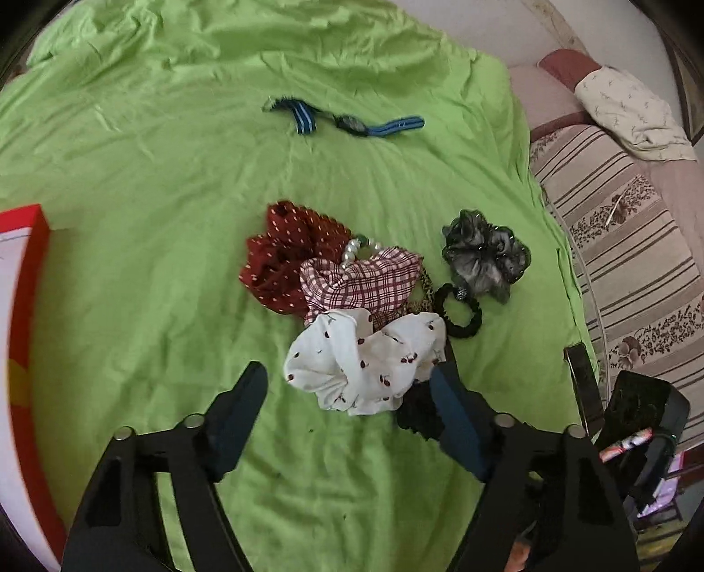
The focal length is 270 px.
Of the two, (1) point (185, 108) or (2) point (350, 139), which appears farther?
(2) point (350, 139)

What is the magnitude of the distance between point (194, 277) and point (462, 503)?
25.9cm

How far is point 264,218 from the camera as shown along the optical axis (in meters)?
0.194

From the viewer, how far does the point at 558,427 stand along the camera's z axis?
0.233 meters

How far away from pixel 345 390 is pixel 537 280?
0.355 meters

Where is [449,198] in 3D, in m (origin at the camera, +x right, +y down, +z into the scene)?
(0.130, -0.127, 0.325)

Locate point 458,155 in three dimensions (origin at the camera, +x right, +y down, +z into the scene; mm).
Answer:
(168, -215, 356)

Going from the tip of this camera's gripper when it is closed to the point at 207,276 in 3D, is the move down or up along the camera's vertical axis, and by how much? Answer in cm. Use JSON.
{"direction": "up", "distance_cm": 4.6}

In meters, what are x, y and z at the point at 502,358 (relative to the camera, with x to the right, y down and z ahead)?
(0.157, 0.066, 0.242)

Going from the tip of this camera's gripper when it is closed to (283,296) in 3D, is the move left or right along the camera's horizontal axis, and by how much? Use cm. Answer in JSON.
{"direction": "left", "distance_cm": 4.0}

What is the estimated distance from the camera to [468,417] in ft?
0.244

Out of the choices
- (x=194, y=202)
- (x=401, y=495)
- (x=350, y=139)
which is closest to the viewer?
(x=401, y=495)

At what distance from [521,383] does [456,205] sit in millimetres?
236

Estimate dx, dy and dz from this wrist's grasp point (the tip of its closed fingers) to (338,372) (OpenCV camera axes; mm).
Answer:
(-6, 5, 3)

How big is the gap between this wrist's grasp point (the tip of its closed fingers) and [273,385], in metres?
0.055

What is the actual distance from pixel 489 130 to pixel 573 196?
0.811 feet

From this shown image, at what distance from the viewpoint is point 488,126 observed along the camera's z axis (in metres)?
0.357

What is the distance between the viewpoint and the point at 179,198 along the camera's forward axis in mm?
167

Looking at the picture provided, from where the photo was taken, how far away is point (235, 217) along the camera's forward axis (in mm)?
182

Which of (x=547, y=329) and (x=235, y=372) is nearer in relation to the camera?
(x=235, y=372)

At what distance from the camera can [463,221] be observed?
24.4cm

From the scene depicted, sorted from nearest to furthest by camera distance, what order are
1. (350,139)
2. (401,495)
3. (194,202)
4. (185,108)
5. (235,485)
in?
1. (235,485)
2. (401,495)
3. (194,202)
4. (185,108)
5. (350,139)

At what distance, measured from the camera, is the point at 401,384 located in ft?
0.390

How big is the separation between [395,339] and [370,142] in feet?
0.961

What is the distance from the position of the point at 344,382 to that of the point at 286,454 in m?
0.059

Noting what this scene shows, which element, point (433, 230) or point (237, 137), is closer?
point (237, 137)

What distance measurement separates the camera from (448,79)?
34.8cm
